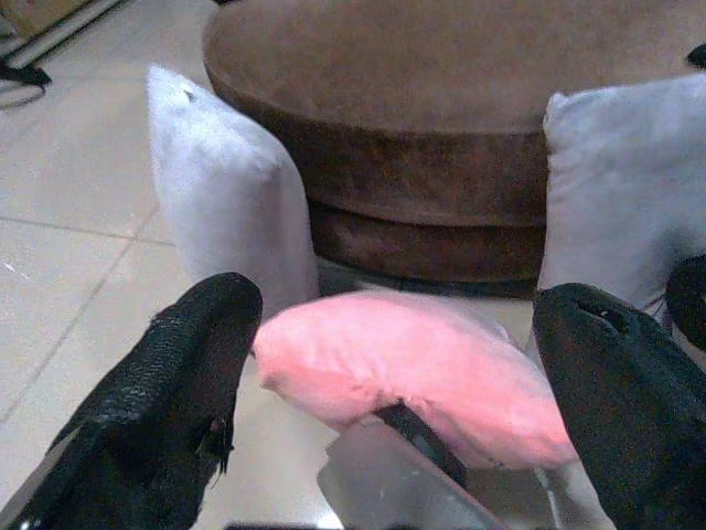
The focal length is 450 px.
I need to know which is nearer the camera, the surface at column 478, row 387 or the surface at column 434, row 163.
Should be the surface at column 478, row 387.
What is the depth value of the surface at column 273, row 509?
I'd say 22.3 inches.
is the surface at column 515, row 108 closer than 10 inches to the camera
no
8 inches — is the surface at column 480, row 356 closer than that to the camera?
no
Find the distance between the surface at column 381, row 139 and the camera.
It's roughly 18.7 inches from the lens.
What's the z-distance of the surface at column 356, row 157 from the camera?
The depth is 20.0 inches.
